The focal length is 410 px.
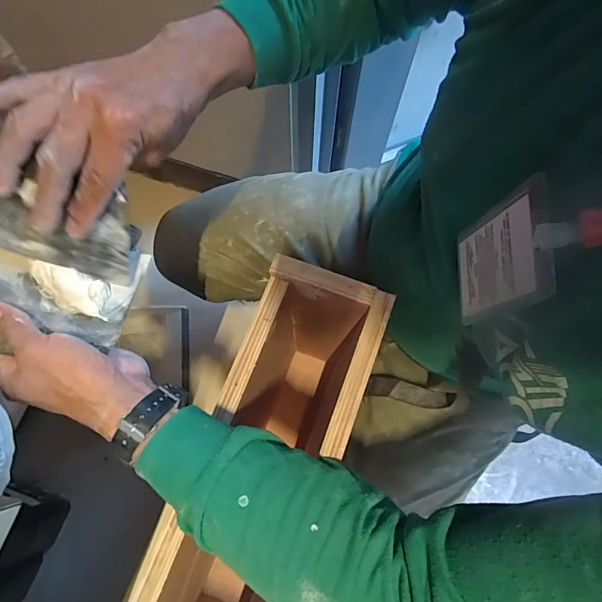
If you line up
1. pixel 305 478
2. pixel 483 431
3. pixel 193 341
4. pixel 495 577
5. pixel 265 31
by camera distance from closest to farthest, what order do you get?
pixel 495 577 < pixel 305 478 < pixel 265 31 < pixel 483 431 < pixel 193 341

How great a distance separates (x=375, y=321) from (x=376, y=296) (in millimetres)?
25

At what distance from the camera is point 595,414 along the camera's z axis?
21.3 centimetres

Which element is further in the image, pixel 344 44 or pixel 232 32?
pixel 344 44

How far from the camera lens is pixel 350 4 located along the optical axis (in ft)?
1.143

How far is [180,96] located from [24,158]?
11.7 centimetres

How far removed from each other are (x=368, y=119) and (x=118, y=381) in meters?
0.912

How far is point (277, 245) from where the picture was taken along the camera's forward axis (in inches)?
21.49

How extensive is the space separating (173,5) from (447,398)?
1.880 feet

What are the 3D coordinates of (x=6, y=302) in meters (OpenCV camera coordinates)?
(-0.236, 0.001, 0.330)

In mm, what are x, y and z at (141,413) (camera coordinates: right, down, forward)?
(-115, 82, 297)

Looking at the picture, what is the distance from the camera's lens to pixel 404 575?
0.258 meters

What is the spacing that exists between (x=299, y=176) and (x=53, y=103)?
347mm

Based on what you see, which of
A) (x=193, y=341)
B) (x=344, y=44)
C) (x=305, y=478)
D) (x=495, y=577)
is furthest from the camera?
(x=193, y=341)

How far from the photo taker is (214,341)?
2.820 feet

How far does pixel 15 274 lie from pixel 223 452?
8.97 inches

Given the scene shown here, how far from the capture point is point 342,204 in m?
0.548

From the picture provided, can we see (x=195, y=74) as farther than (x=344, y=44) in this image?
No

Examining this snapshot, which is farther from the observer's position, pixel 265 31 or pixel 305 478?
pixel 265 31

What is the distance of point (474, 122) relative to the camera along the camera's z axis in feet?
0.828

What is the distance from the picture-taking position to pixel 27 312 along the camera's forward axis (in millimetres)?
333

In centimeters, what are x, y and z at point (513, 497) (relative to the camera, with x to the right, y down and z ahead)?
(39.6, 36.7, 76.6)

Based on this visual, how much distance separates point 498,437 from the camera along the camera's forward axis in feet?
1.684
